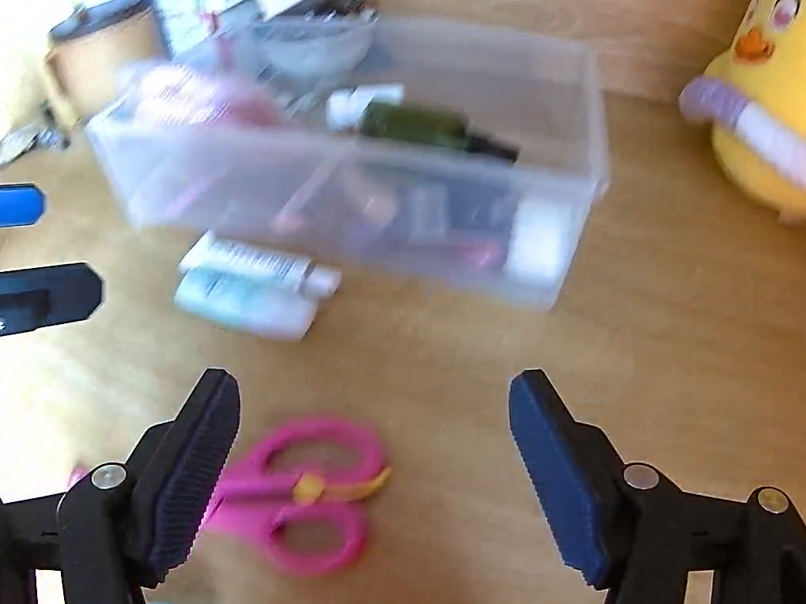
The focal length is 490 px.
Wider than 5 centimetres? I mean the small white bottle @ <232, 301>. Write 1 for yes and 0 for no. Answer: 0
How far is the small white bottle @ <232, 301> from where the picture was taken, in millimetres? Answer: Approx. 219 millimetres
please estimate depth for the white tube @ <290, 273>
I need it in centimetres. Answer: Approx. 22.8 centimetres
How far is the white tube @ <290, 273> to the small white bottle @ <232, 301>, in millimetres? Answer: Approx. 30 millimetres
